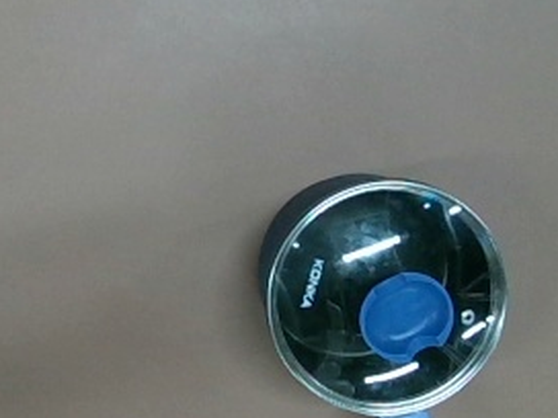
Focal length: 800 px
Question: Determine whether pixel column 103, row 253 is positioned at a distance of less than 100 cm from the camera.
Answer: yes

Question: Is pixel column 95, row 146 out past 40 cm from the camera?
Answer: yes

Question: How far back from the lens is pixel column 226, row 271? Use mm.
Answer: Looks like 650 mm.

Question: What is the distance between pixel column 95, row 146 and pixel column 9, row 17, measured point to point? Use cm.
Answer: Around 12.2 cm, point to point.

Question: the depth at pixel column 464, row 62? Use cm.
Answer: About 65.4 cm.

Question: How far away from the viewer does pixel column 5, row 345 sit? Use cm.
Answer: Depth: 63.0 cm.

